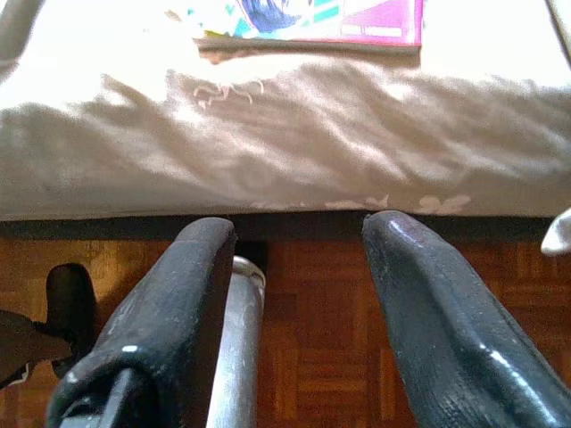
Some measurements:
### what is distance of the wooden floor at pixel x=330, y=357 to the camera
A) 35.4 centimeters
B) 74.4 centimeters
B)

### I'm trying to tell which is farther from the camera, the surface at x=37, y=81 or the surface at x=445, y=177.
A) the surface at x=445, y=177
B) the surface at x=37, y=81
A)

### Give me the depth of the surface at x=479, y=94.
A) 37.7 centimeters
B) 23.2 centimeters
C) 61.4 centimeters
B)

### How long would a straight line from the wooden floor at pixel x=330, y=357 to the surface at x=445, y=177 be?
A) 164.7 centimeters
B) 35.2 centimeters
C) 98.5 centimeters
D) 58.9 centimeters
D)

